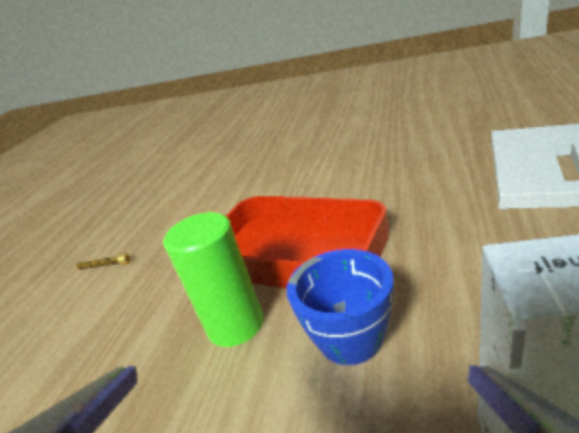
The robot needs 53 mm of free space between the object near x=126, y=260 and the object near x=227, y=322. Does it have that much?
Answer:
Yes.
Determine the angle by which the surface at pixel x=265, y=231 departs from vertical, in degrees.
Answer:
Roughly 90°.
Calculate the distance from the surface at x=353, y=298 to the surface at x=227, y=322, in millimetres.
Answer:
Roughly 68 mm.
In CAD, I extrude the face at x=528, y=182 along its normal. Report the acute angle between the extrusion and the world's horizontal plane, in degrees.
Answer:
Roughly 90°.
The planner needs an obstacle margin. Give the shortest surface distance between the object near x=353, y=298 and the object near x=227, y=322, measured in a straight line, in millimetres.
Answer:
Roughly 28 mm.
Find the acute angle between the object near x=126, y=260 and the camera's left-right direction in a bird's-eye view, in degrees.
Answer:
Roughly 4°.
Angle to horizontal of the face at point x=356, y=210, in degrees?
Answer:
Roughly 89°.
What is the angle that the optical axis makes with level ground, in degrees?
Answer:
Roughly 30°.
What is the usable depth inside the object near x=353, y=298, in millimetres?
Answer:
Roughly 36 mm.
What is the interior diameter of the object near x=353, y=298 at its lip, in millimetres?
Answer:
Roughly 41 mm.
